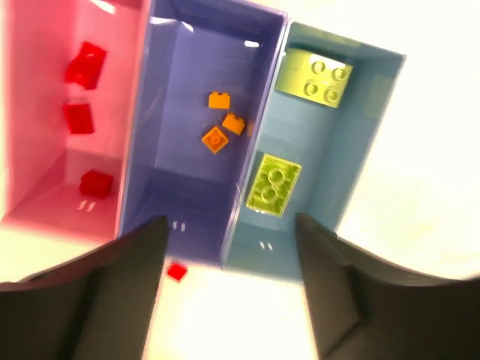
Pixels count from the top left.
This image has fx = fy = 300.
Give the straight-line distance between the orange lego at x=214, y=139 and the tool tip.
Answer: 11.0 centimeters
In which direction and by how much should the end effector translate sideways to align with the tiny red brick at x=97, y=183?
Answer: left 11.5 centimeters
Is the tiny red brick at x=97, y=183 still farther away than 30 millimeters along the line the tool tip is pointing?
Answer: yes
